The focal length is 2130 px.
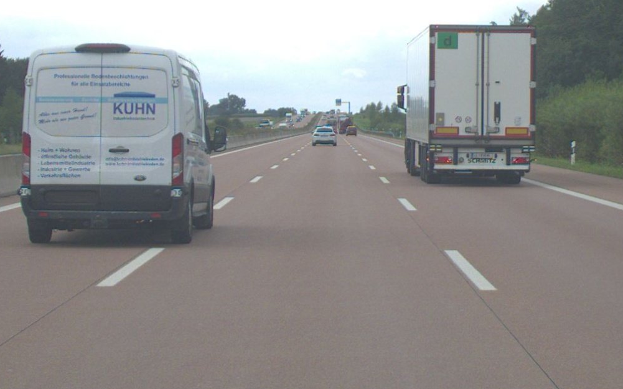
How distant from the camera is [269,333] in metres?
15.2

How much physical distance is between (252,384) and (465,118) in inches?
1523

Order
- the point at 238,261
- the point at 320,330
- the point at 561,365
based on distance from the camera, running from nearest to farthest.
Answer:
the point at 561,365, the point at 320,330, the point at 238,261

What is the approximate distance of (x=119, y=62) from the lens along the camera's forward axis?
23492 millimetres

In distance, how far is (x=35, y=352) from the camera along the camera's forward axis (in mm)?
14082

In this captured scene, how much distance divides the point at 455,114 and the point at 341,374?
37722mm

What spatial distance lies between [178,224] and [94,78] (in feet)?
6.07

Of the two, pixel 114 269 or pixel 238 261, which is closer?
pixel 114 269

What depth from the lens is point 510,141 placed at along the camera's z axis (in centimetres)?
5061

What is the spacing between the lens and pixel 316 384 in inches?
484

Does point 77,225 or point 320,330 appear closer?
point 320,330

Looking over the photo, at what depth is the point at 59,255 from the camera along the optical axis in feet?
78.3

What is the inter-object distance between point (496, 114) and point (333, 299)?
1294 inches

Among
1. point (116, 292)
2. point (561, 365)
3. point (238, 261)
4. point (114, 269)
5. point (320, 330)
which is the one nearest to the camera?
point (561, 365)

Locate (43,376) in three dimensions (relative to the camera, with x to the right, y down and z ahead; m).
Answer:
(-1.58, 1.07, 12.68)

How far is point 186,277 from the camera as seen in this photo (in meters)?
20.5

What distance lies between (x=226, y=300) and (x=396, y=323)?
94.7 inches

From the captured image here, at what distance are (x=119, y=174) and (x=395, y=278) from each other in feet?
13.9

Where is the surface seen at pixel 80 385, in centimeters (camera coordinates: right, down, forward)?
(-132, 109, 1225)

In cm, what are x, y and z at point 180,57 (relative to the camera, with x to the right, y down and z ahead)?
(-145, -152, 2374)

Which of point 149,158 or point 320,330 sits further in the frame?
point 149,158

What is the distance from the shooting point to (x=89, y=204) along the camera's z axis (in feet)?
76.1

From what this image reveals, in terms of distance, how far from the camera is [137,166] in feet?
77.0
